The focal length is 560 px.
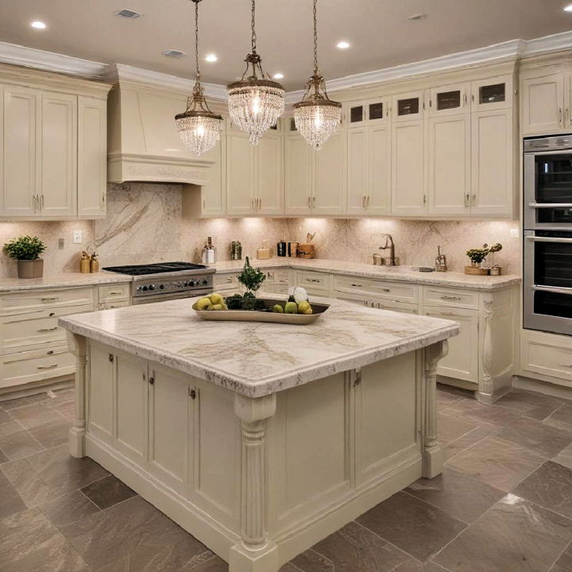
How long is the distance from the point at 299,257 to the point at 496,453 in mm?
3849

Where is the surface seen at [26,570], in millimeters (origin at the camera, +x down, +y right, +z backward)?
(1225, -1116, -2428)

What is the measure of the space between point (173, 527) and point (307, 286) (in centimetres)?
377

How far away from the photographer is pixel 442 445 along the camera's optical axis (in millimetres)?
3773

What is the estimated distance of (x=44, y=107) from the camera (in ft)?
16.1

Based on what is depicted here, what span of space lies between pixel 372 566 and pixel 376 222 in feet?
14.2

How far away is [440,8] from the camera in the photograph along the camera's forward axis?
3.89 metres

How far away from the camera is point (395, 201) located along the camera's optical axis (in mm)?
5668

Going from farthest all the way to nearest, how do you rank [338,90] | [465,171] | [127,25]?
[338,90], [465,171], [127,25]

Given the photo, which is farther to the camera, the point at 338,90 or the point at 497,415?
the point at 338,90

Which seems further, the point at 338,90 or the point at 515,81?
the point at 338,90

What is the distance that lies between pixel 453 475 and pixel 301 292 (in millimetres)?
1407

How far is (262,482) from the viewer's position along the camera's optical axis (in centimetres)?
235

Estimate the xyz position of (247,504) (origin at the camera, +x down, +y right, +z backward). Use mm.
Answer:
(902, -159, -2334)

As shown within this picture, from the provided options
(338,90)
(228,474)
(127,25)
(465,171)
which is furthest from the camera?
(338,90)

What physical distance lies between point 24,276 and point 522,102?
456 centimetres

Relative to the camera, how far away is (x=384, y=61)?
525 centimetres

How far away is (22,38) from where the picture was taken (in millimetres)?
4512

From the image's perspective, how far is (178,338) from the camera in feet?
9.25

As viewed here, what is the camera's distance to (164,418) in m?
2.87

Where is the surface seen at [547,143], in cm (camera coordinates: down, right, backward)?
(-116, 214, -461)

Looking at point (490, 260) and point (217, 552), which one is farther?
point (490, 260)

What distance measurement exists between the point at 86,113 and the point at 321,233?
119 inches
